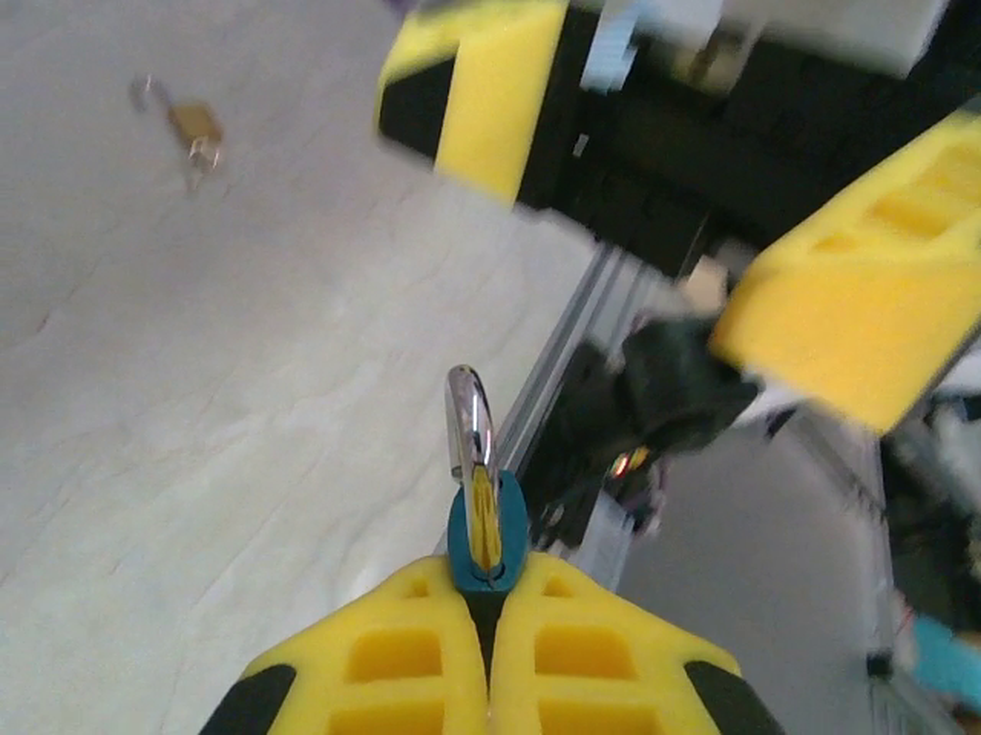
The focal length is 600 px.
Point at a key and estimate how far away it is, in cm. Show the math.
Location: (192, 121)
Endpoints: (151, 75), (214, 170)
Size in the image = √((214 − 151)² + (170 − 75)²) = 114 px
Physical size ≈ 7.1 cm
Depth = focal length × physical size ÷ size in the image = 600 × 7.1 ÷ 114 = 37.4 cm
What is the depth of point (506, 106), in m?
0.159
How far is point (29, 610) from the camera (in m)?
0.240
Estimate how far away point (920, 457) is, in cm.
110.8
